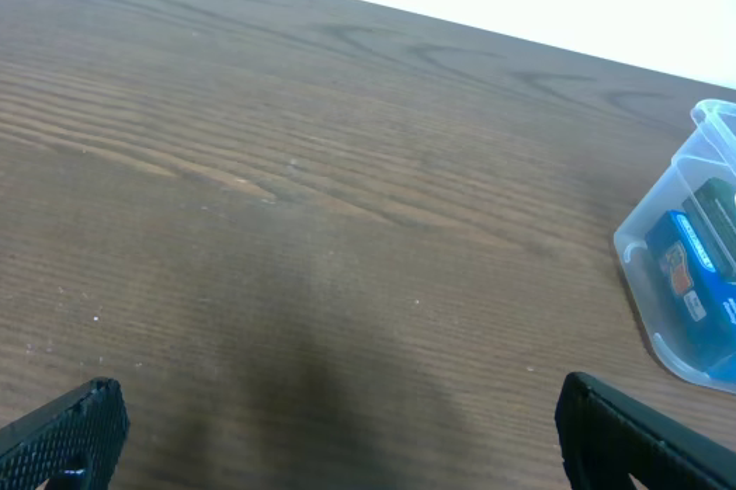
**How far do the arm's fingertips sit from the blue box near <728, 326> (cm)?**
22.1 cm.

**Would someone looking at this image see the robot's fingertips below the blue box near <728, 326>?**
Yes.

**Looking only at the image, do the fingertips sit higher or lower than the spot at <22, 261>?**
Lower.

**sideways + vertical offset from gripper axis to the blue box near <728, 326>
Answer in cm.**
Right by 18.7 cm and down by 5.8 cm.

